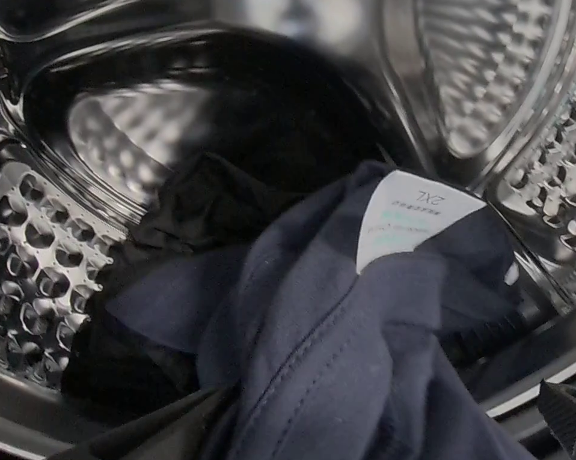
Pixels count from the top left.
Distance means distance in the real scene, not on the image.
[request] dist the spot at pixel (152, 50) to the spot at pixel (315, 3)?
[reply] 114 millimetres.
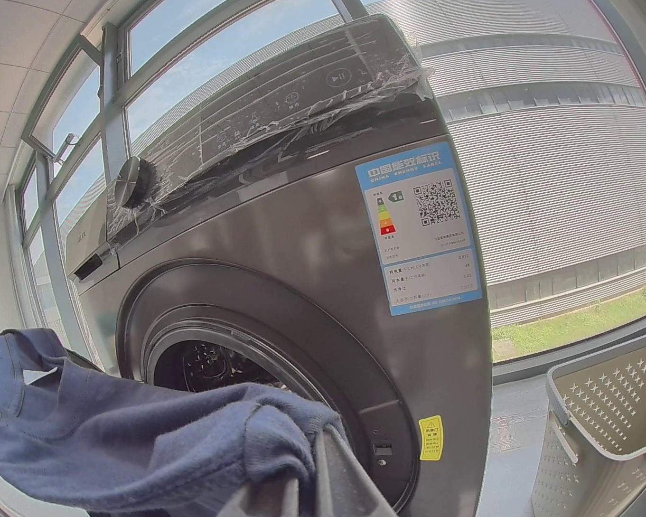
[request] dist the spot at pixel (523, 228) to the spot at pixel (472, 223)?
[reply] 885 millimetres.
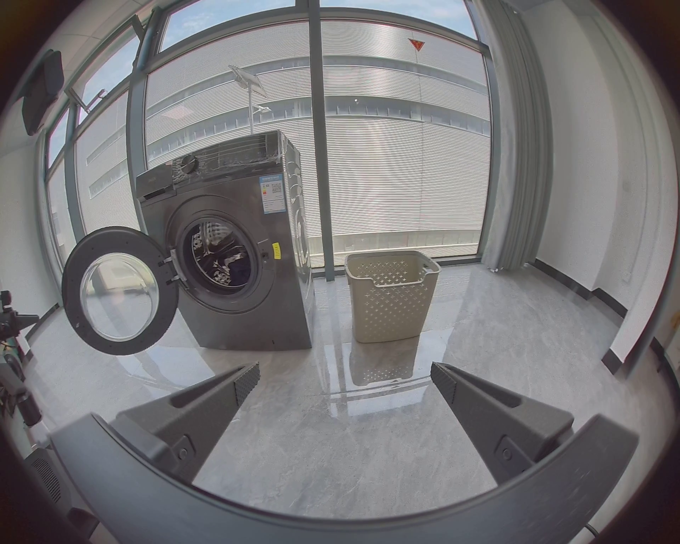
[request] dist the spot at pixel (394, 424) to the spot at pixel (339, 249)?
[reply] 1156 millimetres.
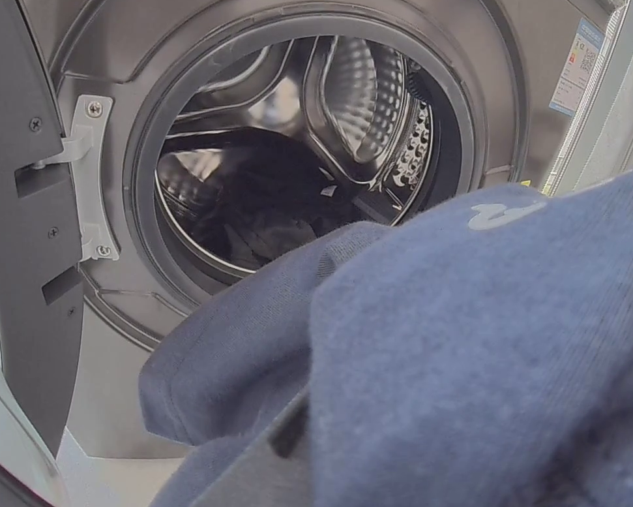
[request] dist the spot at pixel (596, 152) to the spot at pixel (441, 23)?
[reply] 1852 millimetres.
